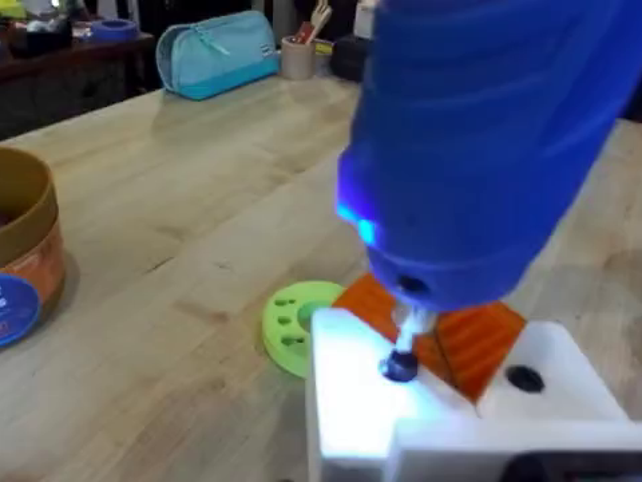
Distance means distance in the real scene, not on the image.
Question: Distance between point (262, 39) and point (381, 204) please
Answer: about 31.0 inches

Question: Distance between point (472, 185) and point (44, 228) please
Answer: about 12.1 inches

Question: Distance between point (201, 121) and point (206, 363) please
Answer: about 17.0 inches

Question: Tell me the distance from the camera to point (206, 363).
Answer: about 13.8 inches

